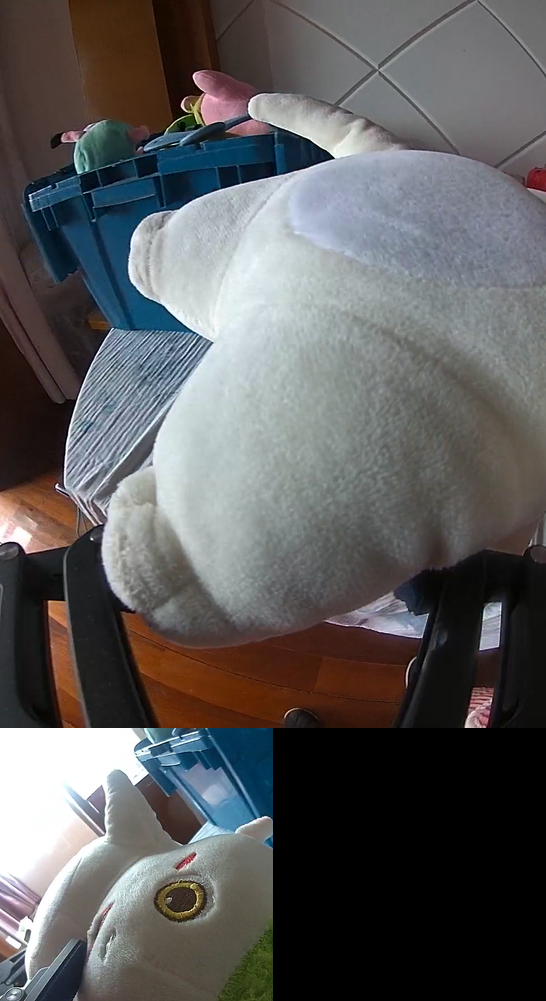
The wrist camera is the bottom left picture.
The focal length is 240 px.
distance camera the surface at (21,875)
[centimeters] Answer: About 214.3 centimeters from the camera.
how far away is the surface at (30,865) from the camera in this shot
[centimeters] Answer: It's about 210.8 centimeters away.
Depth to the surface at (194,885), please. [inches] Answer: Estimated at 3.3 inches.
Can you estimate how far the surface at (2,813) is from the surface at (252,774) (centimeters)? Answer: The distance is about 198.6 centimeters.
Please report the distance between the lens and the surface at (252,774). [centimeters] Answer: 29.0 centimeters or so.
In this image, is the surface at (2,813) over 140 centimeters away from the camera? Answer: Yep.
